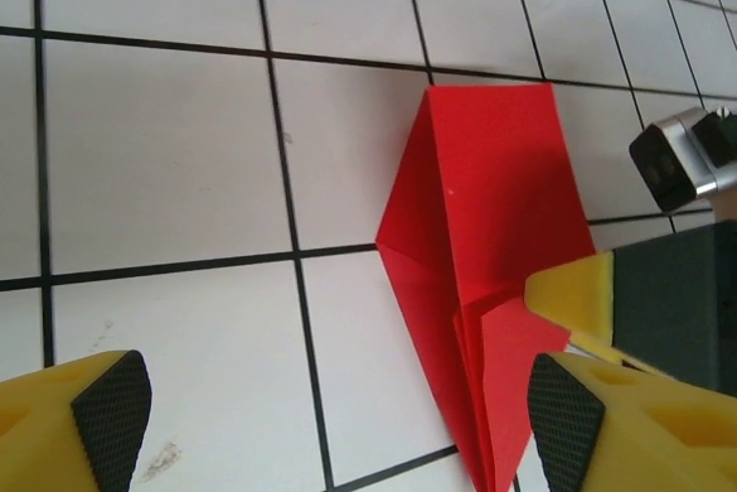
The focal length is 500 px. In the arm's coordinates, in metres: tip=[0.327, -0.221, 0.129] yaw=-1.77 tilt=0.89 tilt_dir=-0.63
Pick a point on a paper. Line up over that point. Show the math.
Paper: pixel (485, 192)
Where the gripper would land: (194, 366)
Error right in the picture: about 0.118 m
Error up in the picture: about 0.077 m
Picture right, in the arm's axes = (cos(yaw), sin(yaw)) = (cos(-1.77), sin(-1.77)) = (-0.198, -0.980)
Picture up, in the arm's axes = (-sin(yaw), cos(yaw)) = (0.980, -0.198)
Move = error right * picture right + error up * picture up = 0.118 * (-0.198, -0.980) + 0.077 * (0.980, -0.198) = (0.052, -0.131) m
Goal = tip + move = (0.327, -0.221) + (0.052, -0.131) = (0.379, -0.352) m
Distance to move = sqrt(0.052^2 + (-0.131)^2) = 0.141 m
Lined up before the move (within 0.02 m)? 0.141 >= 0.02, so no
